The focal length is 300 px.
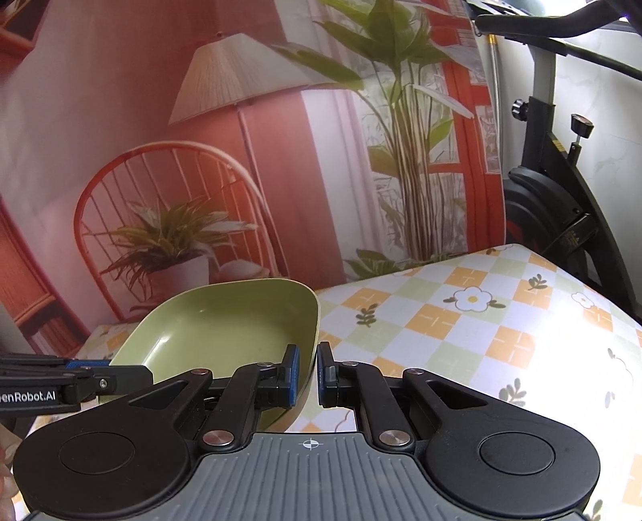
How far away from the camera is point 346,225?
588 mm

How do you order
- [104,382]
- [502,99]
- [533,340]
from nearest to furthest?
[104,382]
[533,340]
[502,99]

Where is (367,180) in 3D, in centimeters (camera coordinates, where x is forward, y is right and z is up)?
(54.6, 11.5, 18.9)

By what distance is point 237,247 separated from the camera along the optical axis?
1.940 ft

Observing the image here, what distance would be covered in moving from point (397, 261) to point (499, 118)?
2.337 feet

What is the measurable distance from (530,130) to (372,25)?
0.427m

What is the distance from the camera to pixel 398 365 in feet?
1.072

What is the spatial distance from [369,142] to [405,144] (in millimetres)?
71

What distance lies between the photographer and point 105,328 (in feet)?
1.938

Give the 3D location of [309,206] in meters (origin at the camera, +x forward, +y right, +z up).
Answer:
(0.564, 0.005, 0.139)

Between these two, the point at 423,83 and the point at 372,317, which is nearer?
the point at 372,317

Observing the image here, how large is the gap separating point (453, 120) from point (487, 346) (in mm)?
443

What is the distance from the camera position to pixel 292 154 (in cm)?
50.2

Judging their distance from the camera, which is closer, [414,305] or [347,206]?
[414,305]

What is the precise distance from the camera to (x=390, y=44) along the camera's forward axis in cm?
40.8

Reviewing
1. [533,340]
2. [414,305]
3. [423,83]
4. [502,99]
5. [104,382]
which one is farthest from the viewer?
[502,99]

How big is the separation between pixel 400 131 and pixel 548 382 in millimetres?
481

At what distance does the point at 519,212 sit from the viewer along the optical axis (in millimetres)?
619

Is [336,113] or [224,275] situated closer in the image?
[336,113]

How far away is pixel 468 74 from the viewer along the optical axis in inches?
17.19

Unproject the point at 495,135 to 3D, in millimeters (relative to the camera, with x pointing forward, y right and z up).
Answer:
(497, 404, 310)

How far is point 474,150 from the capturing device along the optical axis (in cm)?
51.5

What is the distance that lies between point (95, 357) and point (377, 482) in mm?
637
